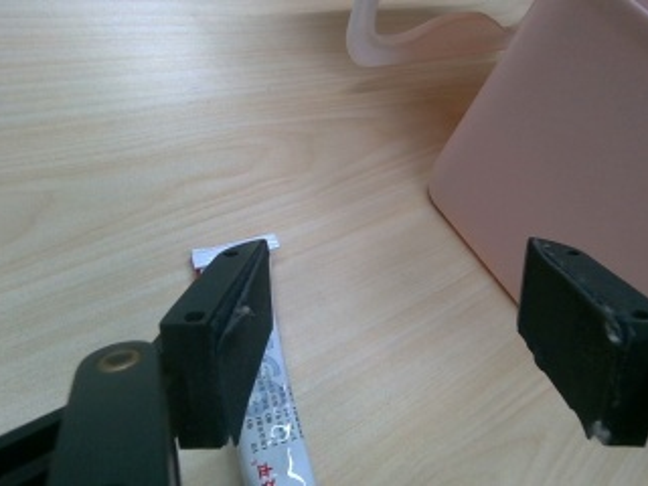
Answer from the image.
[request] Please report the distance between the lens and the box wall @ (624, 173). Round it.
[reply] 15 cm.
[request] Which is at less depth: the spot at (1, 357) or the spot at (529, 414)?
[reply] The spot at (1, 357).
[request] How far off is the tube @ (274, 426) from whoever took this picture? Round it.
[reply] 14 cm.
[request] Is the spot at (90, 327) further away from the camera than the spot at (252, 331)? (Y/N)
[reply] Y.
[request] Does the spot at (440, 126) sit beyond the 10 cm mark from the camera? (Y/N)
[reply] Y.
